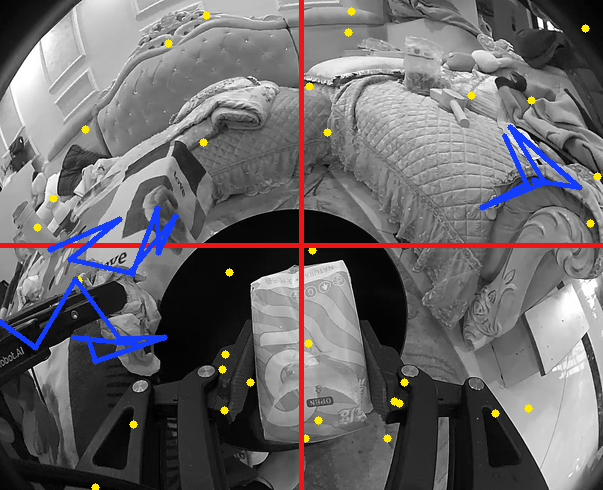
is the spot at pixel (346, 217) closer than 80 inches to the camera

yes

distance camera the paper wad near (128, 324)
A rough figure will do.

approx. 4 inches

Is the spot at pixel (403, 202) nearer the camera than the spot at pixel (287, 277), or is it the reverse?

the spot at pixel (287, 277)

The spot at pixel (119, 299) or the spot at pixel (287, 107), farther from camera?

the spot at pixel (287, 107)

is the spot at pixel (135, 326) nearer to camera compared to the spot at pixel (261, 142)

yes

